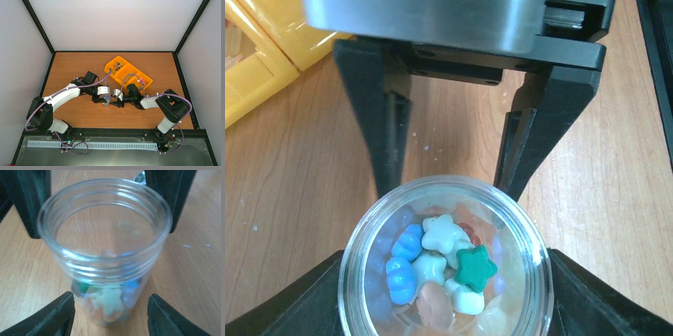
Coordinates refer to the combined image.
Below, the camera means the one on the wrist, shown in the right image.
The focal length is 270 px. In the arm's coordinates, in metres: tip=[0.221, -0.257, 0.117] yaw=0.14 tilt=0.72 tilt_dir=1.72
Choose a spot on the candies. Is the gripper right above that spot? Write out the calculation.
Candies: pixel (475, 269)
Spot straight below the gripper: (448, 265)
Gap right in the picture ≈ 0.011 m
Gap up in the picture ≈ -0.002 m
Picture right, in the arm's axes = (cos(yaw), sin(yaw)) = (cos(0.14), sin(0.14)) = (0.990, 0.140)
Picture up, in the arm's axes = (-sin(yaw), cos(yaw)) = (-0.140, 0.990)
Move = gap right × picture right + gap up × picture up = 0.011 × (0.990, 0.140) + (-0.002) × (-0.140, 0.990) = (0.011, 0.000) m
New position = tip + move = (0.221, -0.257) + (0.011, 0.000) = (0.232, -0.257) m
Length of the move = √(0.011² + 0.000²) = 0.011 m
Lined up (within 0.02 m)? 0.011 < 0.02, so yes
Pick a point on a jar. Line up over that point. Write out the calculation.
Jar: pixel (442, 184)
Spot straight below the gripper: (448, 265)
Gap right in the picture ≈ -0.002 m
Gap up in the picture ≈ 0.030 m
Picture right, in the arm's axes = (cos(yaw), sin(yaw)) = (cos(0.14), sin(0.14)) = (0.990, 0.140)
Picture up, in the arm's axes = (-sin(yaw), cos(yaw)) = (-0.140, 0.990)
Move = gap right × picture right + gap up × picture up = -0.002 × (0.990, 0.140) + 0.030 × (-0.140, 0.990) = (-0.006, 0.029) m
New position = tip + move = (0.221, -0.257) + (-0.006, 0.029) = (0.215, -0.228) m
Length of the move = √((-0.006)² + 0.029²) = 0.030 m
Lined up to begin with (within 0.02 m)? 0.030 ≥ 0.02, so no
